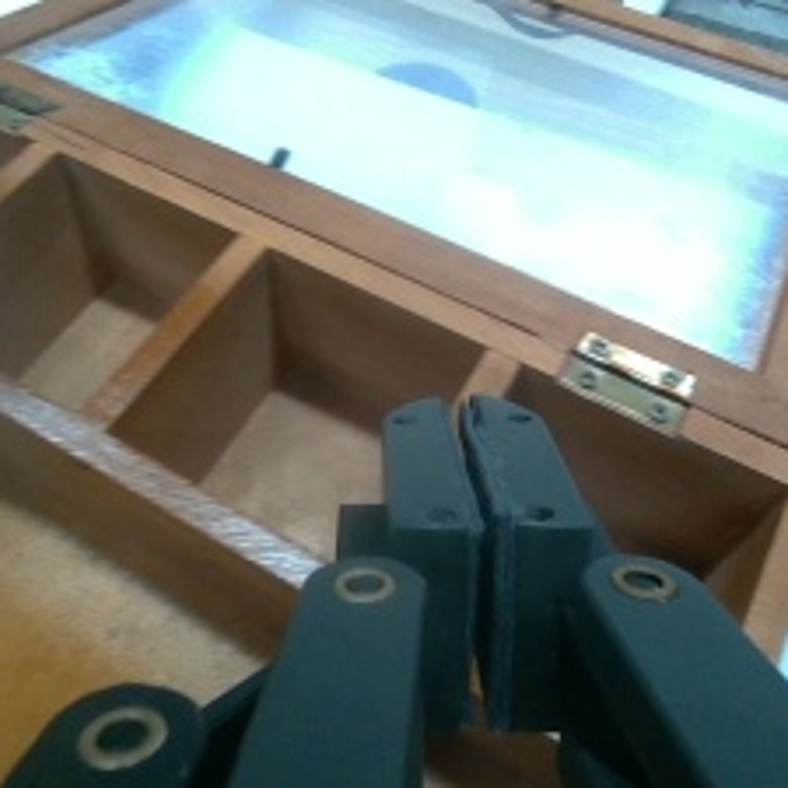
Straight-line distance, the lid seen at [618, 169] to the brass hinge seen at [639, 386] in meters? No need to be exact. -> 0.12
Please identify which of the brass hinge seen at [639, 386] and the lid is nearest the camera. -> brass hinge
